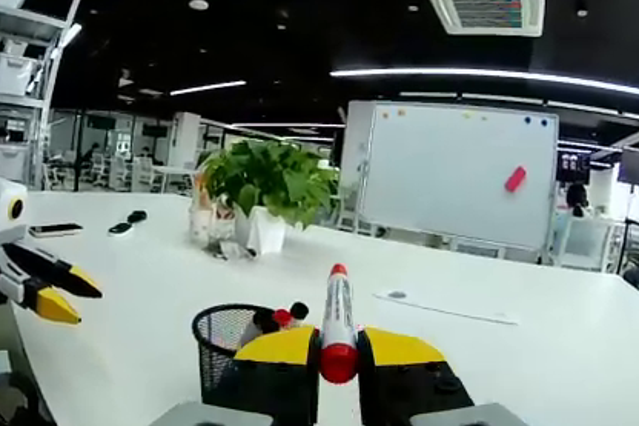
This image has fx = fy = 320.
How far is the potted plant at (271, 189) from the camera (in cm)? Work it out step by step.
Actual span: about 26.8 cm
Opposite edges: (234, 145), (301, 224)
Span in pixels = sqrt((301 - 234)^2 + (224 - 145)^2) = 104 px
Distance from the camera = focal length * actual span / span in pixels = 320 * 26.8 / 104 = 82.5 cm
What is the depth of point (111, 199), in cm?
129.2
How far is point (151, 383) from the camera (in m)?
0.245
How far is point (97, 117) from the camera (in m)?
5.015
